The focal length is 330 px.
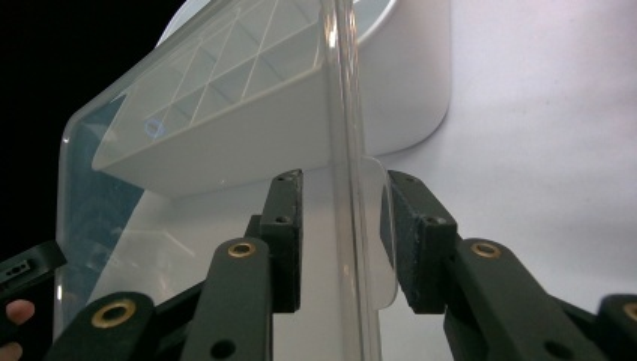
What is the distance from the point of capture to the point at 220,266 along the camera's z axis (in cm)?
6.6

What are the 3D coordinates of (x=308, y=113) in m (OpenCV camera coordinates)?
(-0.004, -0.033, 0.161)

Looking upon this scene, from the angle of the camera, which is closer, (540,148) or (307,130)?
(540,148)

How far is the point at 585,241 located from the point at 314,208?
0.13 metres

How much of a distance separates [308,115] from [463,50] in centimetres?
10.7

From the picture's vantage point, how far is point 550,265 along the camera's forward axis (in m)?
0.12

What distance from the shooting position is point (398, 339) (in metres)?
0.14

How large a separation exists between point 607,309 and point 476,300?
0.02 m

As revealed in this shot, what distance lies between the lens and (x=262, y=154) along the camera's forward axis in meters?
0.21

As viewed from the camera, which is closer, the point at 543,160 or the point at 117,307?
the point at 117,307

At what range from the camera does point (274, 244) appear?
7.6 cm

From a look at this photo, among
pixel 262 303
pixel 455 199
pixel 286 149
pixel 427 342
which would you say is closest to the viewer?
pixel 262 303

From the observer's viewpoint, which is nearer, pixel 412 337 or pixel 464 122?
pixel 412 337

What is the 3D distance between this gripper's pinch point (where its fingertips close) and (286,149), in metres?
0.09

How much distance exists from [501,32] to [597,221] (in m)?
0.12

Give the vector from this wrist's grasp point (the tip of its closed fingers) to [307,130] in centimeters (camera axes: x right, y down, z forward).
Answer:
(-1.4, -3.5, 6.0)

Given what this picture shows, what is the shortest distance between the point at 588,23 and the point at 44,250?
0.40 m

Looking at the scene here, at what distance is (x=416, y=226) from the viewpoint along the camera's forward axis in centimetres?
7.6

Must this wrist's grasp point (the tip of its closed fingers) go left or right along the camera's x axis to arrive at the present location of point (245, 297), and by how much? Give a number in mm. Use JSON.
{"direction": "left", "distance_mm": 22}

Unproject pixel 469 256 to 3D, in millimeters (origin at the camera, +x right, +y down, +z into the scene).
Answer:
(32, 16, 69)

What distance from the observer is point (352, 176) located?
0.299ft

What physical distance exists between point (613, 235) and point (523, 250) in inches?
1.10

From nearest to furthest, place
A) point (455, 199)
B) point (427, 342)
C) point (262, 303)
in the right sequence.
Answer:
point (262, 303)
point (427, 342)
point (455, 199)

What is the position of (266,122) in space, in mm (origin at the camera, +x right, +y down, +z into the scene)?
(-27, -31, 174)

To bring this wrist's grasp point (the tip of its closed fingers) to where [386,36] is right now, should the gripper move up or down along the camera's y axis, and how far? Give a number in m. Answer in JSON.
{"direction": "up", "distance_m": 0.065}

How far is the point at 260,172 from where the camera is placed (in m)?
0.23

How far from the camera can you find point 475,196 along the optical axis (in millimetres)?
149
